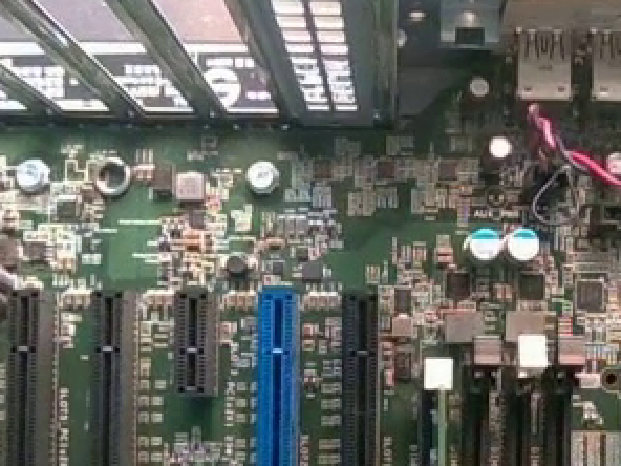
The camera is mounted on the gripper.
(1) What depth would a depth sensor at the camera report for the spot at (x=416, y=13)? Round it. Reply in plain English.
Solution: Estimated at 0.19 m.
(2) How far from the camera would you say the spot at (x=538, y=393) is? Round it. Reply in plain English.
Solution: Around 0.20 m.
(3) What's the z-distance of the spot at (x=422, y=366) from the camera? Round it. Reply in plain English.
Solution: 0.20 m, roughly.
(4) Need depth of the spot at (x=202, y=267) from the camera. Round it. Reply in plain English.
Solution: It's 0.21 m away.
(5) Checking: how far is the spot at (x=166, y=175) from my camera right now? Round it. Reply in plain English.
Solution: Somewhere near 0.22 m.
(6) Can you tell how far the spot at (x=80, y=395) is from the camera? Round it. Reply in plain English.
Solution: Somewhere near 0.21 m.
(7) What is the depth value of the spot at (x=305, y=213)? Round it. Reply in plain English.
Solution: Roughly 0.21 m.
